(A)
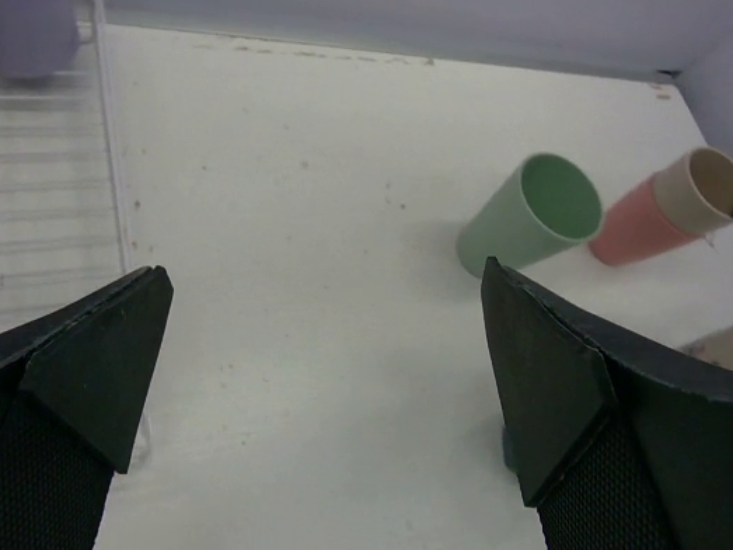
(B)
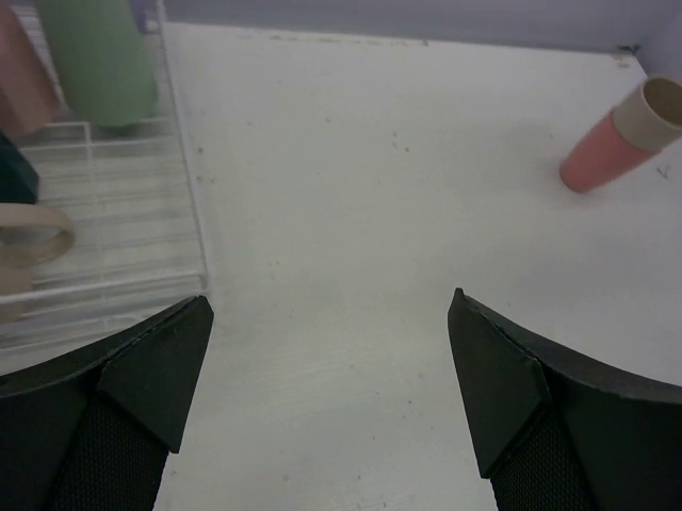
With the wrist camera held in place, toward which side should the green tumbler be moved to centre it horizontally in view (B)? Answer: right
